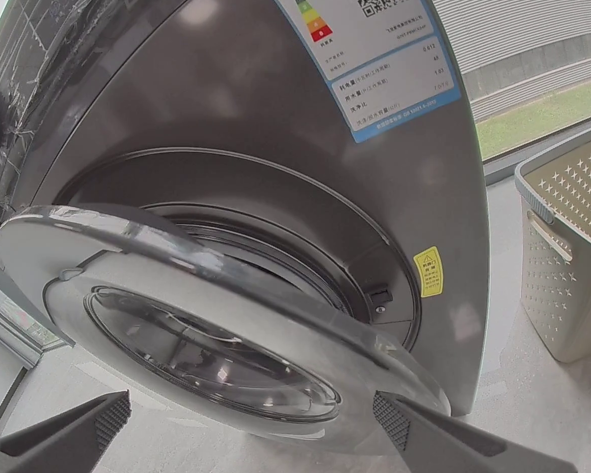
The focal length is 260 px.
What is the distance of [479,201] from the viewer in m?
0.167

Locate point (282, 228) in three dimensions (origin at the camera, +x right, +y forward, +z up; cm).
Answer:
(-1.0, 20.1, 0.6)

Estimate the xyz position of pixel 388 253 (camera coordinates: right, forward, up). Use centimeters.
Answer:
(7.3, 20.2, -1.2)

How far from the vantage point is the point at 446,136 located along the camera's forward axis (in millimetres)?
144

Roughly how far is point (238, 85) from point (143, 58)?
6.0 cm

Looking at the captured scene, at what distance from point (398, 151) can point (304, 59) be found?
0.074 m

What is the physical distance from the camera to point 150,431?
2.430 feet

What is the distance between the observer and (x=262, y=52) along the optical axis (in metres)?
0.123

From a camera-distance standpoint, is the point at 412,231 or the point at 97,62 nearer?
the point at 97,62

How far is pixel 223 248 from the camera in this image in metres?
0.209

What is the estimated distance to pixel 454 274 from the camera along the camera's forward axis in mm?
205

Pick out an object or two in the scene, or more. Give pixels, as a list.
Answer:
- little ajar (213, 351)

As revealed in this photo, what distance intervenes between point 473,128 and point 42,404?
2805 mm

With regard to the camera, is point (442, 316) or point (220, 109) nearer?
point (220, 109)

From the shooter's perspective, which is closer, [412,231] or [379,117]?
[379,117]

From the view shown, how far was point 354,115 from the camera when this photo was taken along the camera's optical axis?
0.143m

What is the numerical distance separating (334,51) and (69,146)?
0.193 metres

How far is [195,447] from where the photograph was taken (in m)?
0.632
